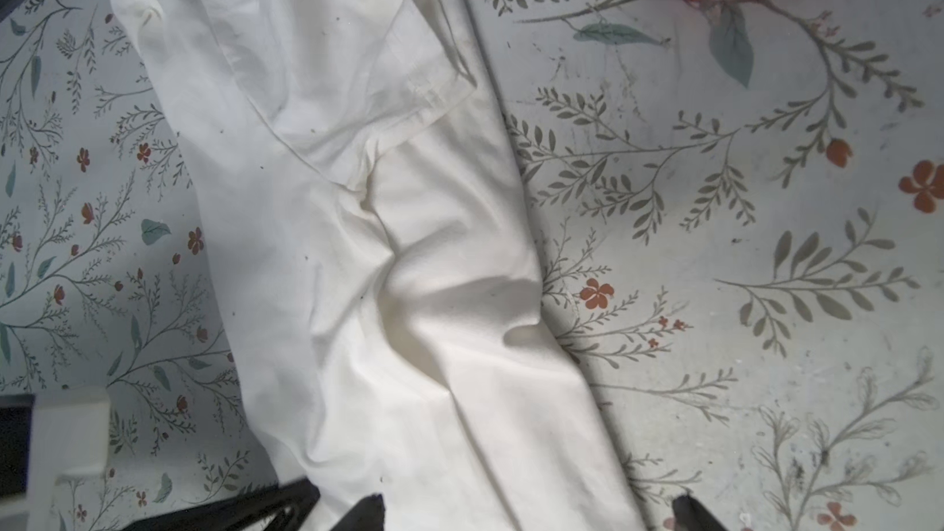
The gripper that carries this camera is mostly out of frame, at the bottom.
### Looking at the gripper, is the white t-shirt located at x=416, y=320 off to its left or its right?
Left

### How far is it, along the gripper's heading, from the fingertips to the white t-shirt? (Unit: inches) No need to be exact. Write numbers in words.
Four inches

